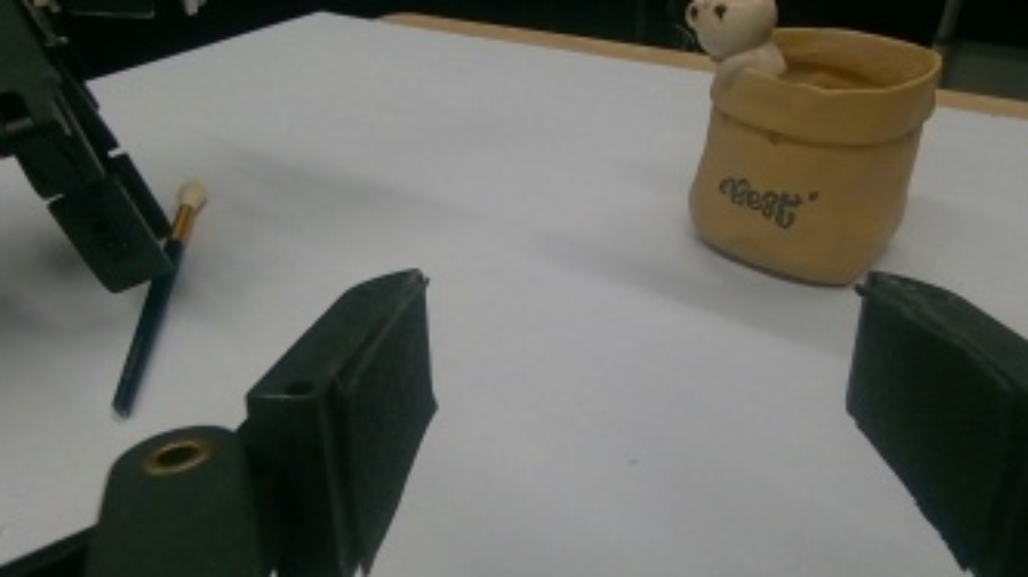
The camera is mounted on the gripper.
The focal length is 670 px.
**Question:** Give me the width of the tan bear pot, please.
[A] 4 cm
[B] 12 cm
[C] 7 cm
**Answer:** [C] 7 cm

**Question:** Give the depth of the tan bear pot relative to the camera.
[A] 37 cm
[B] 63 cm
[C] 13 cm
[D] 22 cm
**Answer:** [D] 22 cm

